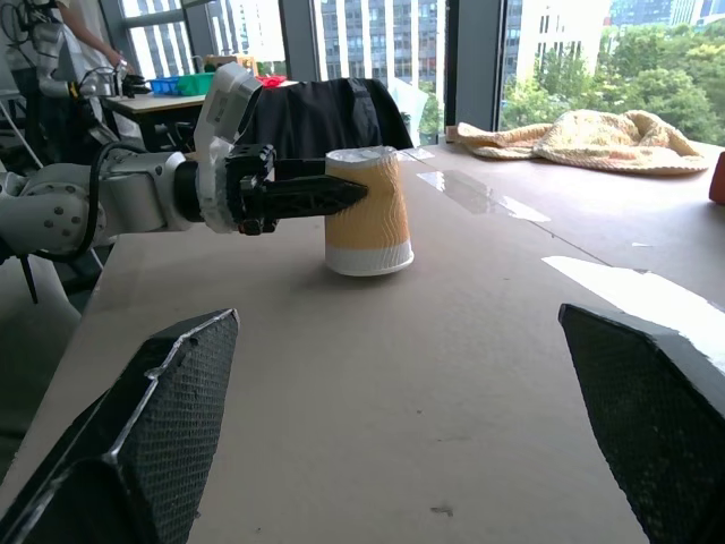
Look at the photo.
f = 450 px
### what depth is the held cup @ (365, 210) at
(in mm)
352 millimeters or so.

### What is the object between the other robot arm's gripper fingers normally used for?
It is a cup, normally used for holding drinks.

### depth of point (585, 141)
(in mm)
Somewhere near 642 millimeters.

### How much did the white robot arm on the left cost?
The photo can't show that.

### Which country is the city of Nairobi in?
Kenya.

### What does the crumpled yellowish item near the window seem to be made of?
It seems to be made of soft fabric, like a towel.

